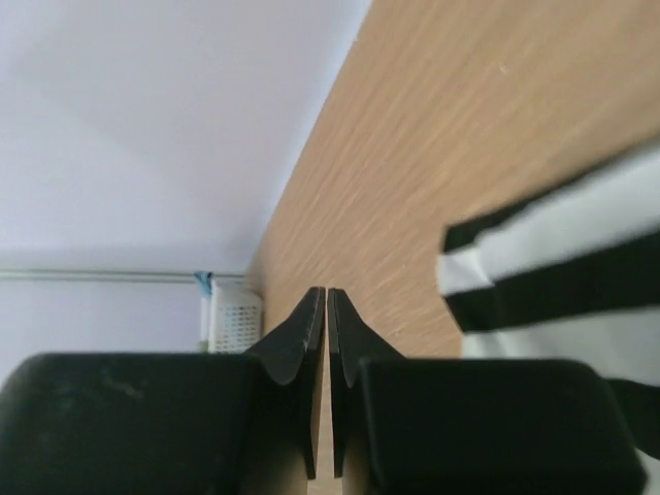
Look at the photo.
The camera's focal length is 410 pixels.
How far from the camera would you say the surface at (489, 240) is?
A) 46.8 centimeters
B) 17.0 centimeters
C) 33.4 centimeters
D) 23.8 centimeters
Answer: D) 23.8 centimeters
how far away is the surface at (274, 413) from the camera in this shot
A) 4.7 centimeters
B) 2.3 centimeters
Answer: A) 4.7 centimeters
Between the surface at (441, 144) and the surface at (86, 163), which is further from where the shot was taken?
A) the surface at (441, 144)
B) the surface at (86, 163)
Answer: B) the surface at (86, 163)
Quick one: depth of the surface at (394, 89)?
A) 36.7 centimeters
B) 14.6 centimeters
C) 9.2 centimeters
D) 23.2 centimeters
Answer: A) 36.7 centimeters
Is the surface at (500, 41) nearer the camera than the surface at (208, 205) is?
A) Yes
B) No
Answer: A) Yes
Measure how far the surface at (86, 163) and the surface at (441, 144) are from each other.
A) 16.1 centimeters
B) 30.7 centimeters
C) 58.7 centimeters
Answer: C) 58.7 centimeters
